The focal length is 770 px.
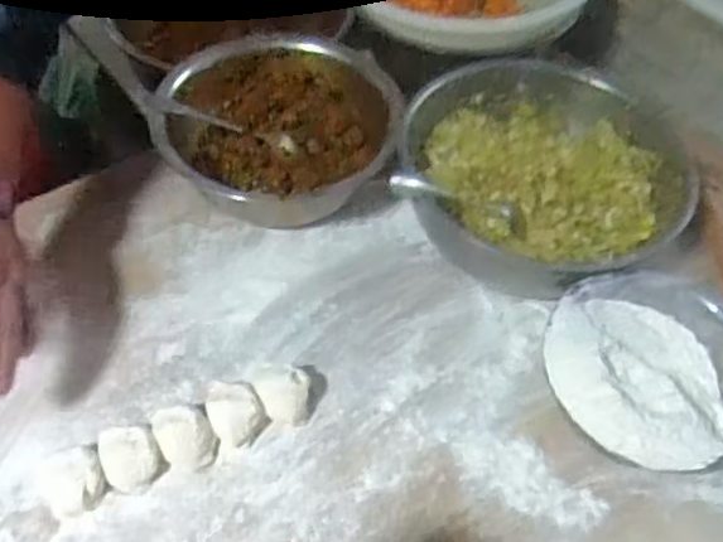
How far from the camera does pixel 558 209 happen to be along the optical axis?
0.82m

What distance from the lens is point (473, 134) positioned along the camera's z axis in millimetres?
831

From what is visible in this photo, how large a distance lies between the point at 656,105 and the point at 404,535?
0.65 meters

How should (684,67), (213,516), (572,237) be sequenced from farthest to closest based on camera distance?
(684,67) → (572,237) → (213,516)

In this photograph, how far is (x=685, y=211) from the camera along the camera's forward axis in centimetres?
74.1

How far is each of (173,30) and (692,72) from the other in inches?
25.68

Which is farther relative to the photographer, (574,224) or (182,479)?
(574,224)

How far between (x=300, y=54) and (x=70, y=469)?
49.9cm

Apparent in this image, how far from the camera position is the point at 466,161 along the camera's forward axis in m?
0.81

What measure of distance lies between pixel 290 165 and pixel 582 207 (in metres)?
0.31

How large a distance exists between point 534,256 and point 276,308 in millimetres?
258

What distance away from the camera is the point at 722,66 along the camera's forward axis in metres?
0.90

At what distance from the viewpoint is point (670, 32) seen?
0.93 m

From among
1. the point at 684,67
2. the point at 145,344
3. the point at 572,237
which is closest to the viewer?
the point at 145,344

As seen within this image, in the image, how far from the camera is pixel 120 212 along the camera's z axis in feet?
2.63

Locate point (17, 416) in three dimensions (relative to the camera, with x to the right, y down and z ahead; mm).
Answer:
(-299, 127, 657)

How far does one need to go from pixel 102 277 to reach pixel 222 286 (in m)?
0.12

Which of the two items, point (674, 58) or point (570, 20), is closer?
point (570, 20)

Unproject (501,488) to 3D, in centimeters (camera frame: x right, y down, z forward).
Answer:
(11.7, 18.2, 65.3)

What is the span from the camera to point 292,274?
2.523ft

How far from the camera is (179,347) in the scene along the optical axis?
712 millimetres

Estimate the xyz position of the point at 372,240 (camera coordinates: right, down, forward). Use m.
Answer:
(0.012, -0.032, 0.801)

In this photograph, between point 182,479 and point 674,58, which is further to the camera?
point 674,58
